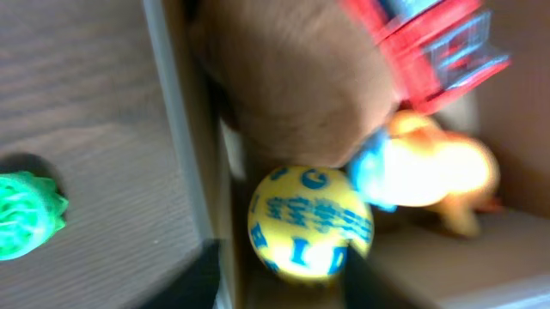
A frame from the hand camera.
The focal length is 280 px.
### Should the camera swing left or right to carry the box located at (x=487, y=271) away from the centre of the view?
Left.

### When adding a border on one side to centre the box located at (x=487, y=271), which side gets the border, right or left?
Right.

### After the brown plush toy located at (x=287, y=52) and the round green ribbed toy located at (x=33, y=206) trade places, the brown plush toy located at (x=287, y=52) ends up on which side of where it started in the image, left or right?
Left.

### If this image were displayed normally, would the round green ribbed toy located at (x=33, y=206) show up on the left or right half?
Left.

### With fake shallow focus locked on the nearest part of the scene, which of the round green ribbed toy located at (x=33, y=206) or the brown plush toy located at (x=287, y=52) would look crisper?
The brown plush toy.

